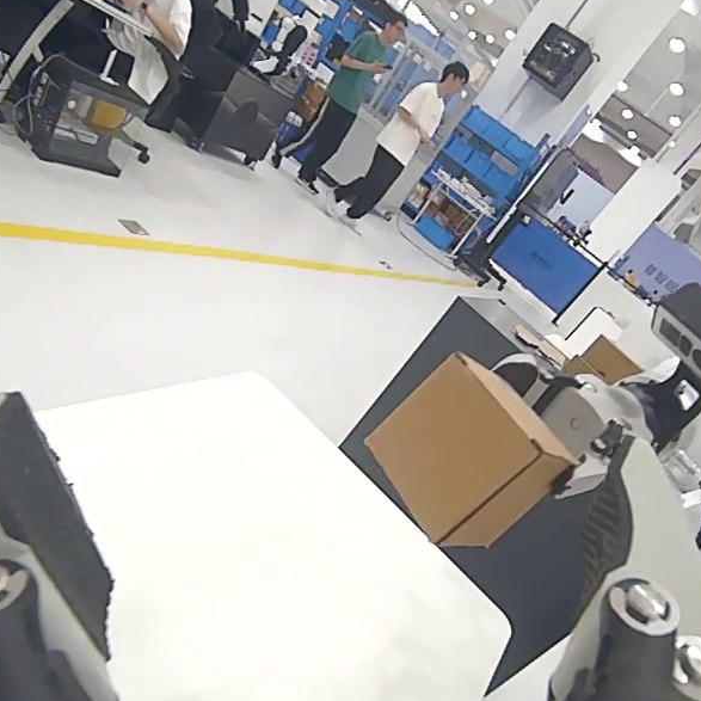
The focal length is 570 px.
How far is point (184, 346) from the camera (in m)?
2.230
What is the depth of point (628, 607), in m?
0.080
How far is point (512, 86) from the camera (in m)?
4.930
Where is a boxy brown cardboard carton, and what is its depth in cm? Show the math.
Pixel: (463, 449)
Endpoints: (410, 395), (520, 517)
Size in pixels = √((520 - 410)² + (517 - 395)²) = 164 px
Real size ≈ 9.8 cm
Distance = focal length · real size / size in pixels = 570 · 9.8 / 164 = 34.1 cm
